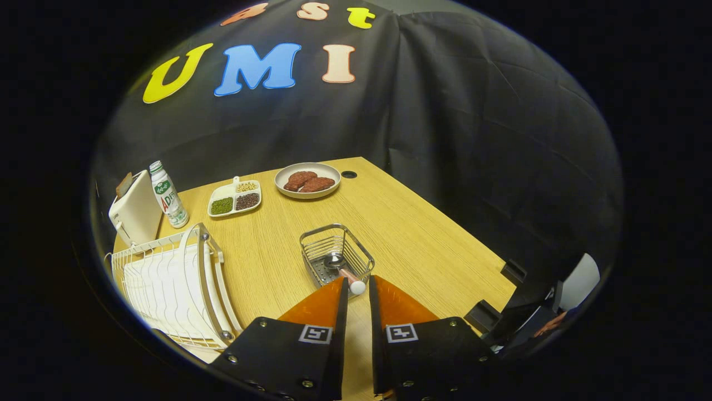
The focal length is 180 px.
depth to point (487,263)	11.8 in
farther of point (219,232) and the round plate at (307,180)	The round plate at (307,180)
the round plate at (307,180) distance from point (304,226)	8.2 in
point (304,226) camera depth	15.0 in
